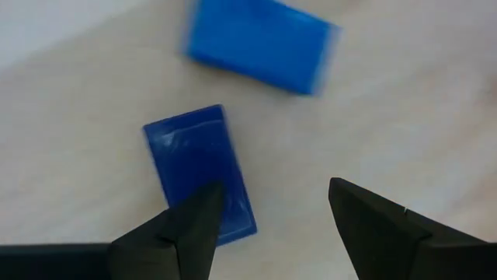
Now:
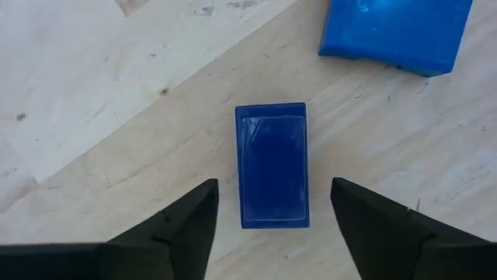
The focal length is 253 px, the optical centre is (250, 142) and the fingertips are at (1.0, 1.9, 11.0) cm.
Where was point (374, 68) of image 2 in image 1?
[246, 78]
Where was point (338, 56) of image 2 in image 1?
[209, 63]
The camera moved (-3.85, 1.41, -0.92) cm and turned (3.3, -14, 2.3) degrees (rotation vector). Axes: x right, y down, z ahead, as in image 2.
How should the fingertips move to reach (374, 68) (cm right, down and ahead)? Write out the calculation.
Match in image 1: (246, 78)
Lens distortion: small
With the camera's turn undone = (246, 78) rotated by (-3.3, 14, -2.3) degrees = (306, 91)
Disparity in x = 306 - 374 = -68 px
Pixels from centre = 306 - 250 = 56 px
Depth = (focal length · move right - pixels from centre · move ahead) / disparity = (253 · (-3.85) - 56 · (-0.92)) / (-68) = (-974.05 - (-51.52)) / (-68) = -922.53 / (-68) = 13.6 cm
Right of the camera = (x - centre x) · depth / focal length = (374 - 250) · 13.6 / 253 = 6.7 cm
Down from the camera = (y - centre y) · depth / focal length = (68 - 142) · 13.6 / 253 = -4.0 cm
From the fingertips = (right, down, depth) - fingertips = (6.7, -4.0, 13.6) - (1.0, 1.9, 11.0) = (5.7, -5.9, 2.6) cm
Between the fingers? no
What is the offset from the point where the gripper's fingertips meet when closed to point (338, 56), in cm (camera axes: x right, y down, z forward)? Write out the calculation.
Match in image 1: (209, 63)
Lens distortion: small
With the camera's turn undone = (209, 63) rotated by (-3.3, 14, -2.3) degrees = (269, 80)
Disparity in x = 269 - 338 = -69 px
Pixels from centre = 269 - 250 = 19 px
Depth = (focal length · move right - pixels from centre · move ahead) / disparity = (253 · (-3.85) - 19 · (-0.92)) / (-69) = (-974.05 - (-17.48)) / (-69) = -956.57 / (-69) = 13.9 cm
Right of the camera = (x - centre x) · depth / focal length = (338 - 250) · 13.9 / 253 = 4.8 cm
Down from the camera = (y - centre y) · depth / focal length = (56 - 142) · 13.9 / 253 = -4.7 cm
From the fingertips = (right, down, depth) - fingertips = (4.8, -4.7, 13.9) - (1.0, 1.9, 11.0) = (3.8, -6.6, 2.9) cm
Between the fingers? no
